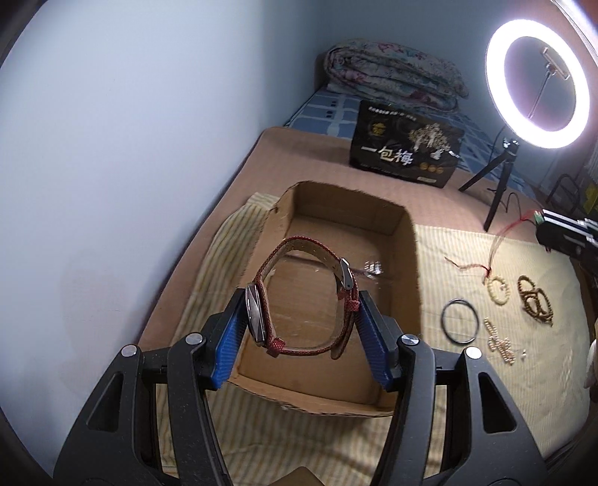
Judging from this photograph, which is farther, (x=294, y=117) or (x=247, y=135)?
(x=294, y=117)

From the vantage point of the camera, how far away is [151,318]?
23.1cm

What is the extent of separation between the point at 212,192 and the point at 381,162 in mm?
332

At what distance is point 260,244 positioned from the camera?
24.4 centimetres

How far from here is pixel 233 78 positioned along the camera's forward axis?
328 mm

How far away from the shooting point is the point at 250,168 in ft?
1.42

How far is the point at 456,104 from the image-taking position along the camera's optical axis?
814mm

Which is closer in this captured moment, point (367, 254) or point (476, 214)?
point (367, 254)

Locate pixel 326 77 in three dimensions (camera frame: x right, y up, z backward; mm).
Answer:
(136, 799, -956)

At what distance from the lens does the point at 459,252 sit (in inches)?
12.68

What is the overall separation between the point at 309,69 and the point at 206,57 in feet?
2.31

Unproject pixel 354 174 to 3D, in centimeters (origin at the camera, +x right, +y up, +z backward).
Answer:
(11.1, 12.6, -44.7)

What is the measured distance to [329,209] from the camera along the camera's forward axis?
12.84 inches

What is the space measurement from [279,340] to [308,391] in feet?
0.47

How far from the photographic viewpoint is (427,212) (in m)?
0.39

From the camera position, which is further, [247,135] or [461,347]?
[247,135]

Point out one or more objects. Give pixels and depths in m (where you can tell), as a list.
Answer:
- open cardboard box (407, 262): 0.254 m
- red-strapped watch (299, 268): 0.286 m
- folded quilt (392, 74): 0.813 m
- lit ring light (538, 78)
- dark bangle (459, 321)
- cloth (523, 365)

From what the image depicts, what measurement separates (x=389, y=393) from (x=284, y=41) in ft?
2.48
